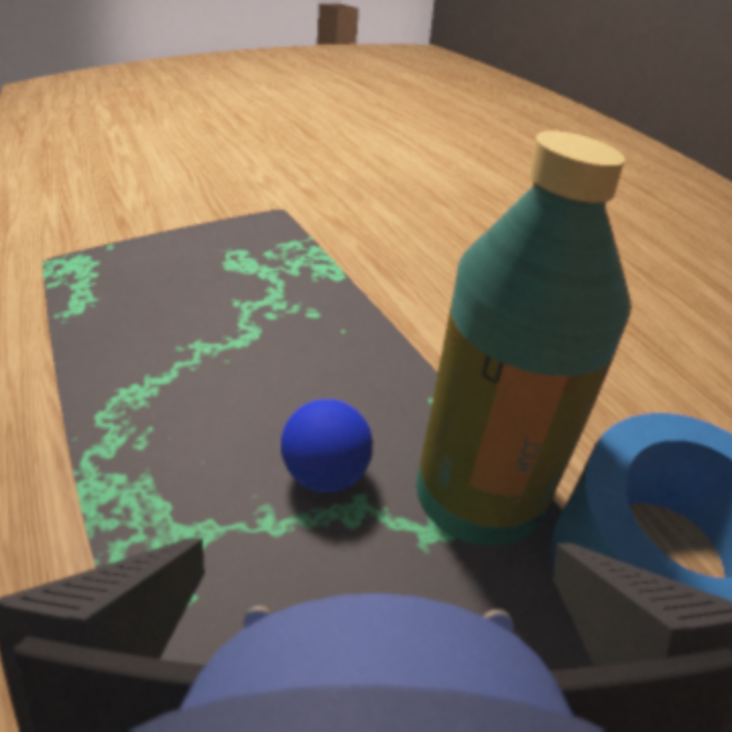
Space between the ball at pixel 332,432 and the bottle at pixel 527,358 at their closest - 1 in
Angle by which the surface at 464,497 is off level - 90°
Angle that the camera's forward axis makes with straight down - 50°
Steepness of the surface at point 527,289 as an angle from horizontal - 60°
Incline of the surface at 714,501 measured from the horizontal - 90°
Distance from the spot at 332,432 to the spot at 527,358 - 4 in
